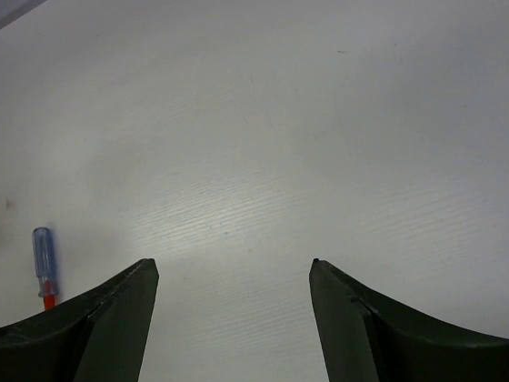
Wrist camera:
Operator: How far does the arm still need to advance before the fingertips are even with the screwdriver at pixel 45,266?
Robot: 5.7 inches
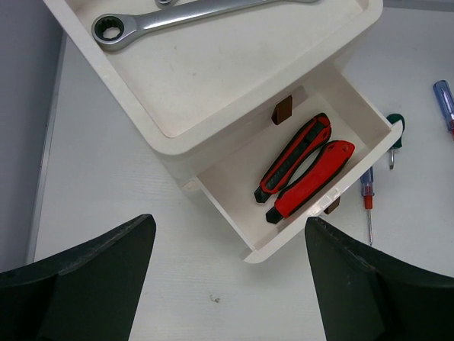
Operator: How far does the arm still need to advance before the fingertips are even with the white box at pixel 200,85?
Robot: 6.5 inches
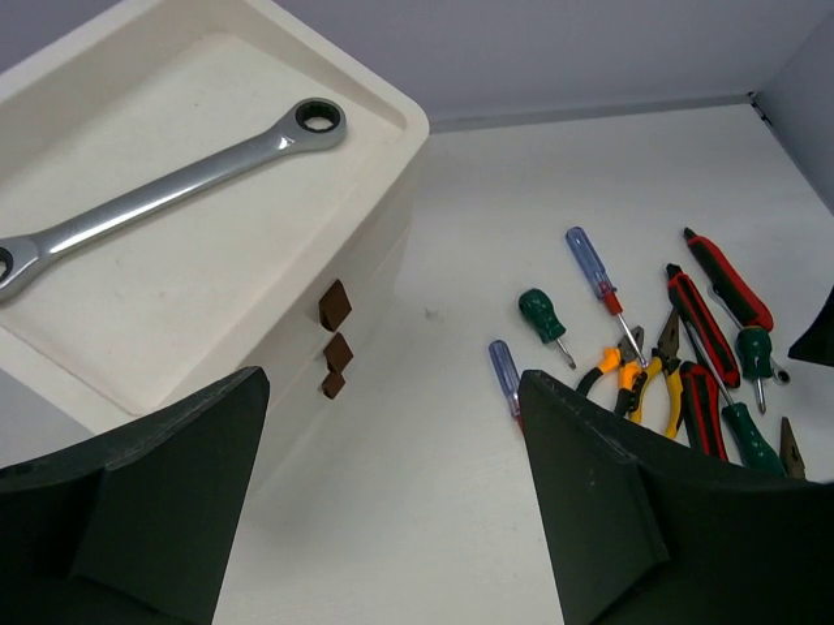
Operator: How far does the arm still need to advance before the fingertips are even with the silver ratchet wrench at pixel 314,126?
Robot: 8.8 inches
